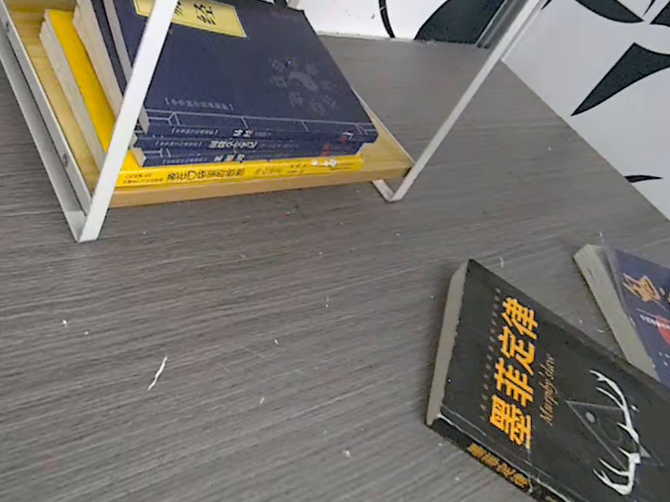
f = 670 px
Which has the larger depth value, the purple-blue book located at (x=643, y=313) or pixel (x=412, y=490)? Tell me briefly.
Answer:
I'd go with the purple-blue book located at (x=643, y=313).
Distance of pixel (x=254, y=120) from camera < 0.17 metres?
Answer:
no
From where this photo was taken, how far away is pixel (x=318, y=141)? Tell me briefly.
Answer:
Roughly 0.457 metres.
Which is the more distant of pixel (x=158, y=427) and pixel (x=496, y=257)? Tell me briefly.
Answer:
The more distant is pixel (x=496, y=257).
pixel (x=333, y=251) vs pixel (x=240, y=316), which is further away
Tell me briefly.
Answer:
The farther one is pixel (x=333, y=251).
